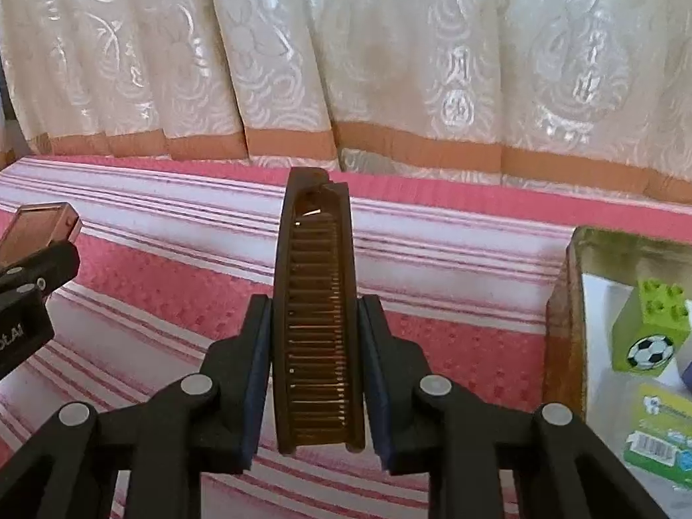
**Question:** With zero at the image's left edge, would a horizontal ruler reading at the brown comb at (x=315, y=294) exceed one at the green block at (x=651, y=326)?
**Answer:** no

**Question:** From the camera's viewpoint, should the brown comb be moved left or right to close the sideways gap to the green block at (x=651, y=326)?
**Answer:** right

